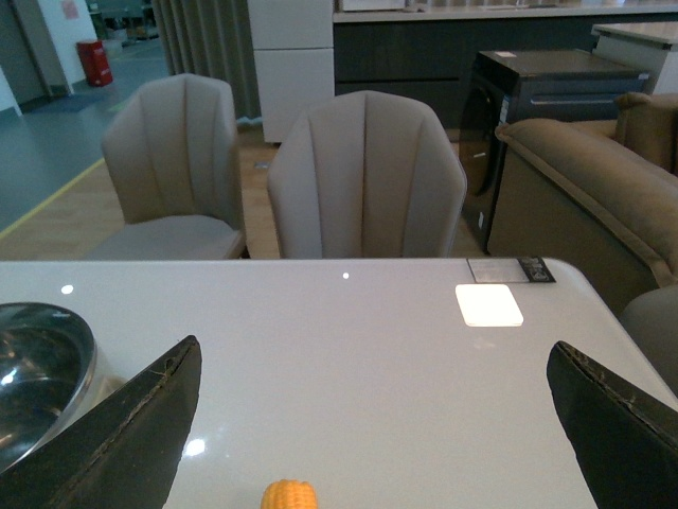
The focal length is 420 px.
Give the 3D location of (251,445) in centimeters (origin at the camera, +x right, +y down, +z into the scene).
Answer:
(-9.7, 20.7, 46.6)

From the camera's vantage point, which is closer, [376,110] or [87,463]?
[87,463]

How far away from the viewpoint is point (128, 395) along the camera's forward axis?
0.077m

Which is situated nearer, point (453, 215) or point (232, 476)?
point (232, 476)

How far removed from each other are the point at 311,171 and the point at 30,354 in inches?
28.17

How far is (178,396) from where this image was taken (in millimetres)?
86

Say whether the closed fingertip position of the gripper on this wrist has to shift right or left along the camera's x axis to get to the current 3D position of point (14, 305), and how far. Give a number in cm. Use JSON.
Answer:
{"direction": "left", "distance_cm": 34.4}

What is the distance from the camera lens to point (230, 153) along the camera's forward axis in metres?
1.311

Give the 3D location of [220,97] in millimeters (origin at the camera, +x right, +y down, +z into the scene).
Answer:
(-350, -480, 1240)

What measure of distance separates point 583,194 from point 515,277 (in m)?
0.688

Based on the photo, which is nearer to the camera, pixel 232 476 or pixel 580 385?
pixel 580 385

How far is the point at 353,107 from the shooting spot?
1006 mm

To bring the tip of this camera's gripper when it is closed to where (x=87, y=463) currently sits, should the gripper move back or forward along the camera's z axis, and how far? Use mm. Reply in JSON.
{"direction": "back", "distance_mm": 38}

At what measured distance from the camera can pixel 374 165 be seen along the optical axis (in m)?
1.037

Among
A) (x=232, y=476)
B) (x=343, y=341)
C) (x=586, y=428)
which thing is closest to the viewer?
(x=586, y=428)

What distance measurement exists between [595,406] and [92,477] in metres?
0.091

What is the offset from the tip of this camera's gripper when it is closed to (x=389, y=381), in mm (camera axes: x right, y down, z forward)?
(57, 136, 448)

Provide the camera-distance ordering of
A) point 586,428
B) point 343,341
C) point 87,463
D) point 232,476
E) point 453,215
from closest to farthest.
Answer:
point 87,463 < point 586,428 < point 232,476 < point 343,341 < point 453,215

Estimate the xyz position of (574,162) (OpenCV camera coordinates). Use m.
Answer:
(0.731, -0.301, 1.300)

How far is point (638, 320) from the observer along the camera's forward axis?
62.7cm

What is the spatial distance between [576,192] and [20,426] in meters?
1.382

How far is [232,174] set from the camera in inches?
53.16

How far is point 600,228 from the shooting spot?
1.174 meters

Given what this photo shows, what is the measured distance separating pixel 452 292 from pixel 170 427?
664 mm

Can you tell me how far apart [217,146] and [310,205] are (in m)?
0.447

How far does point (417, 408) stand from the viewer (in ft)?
1.675

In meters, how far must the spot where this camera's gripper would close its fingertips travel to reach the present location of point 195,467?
0.427
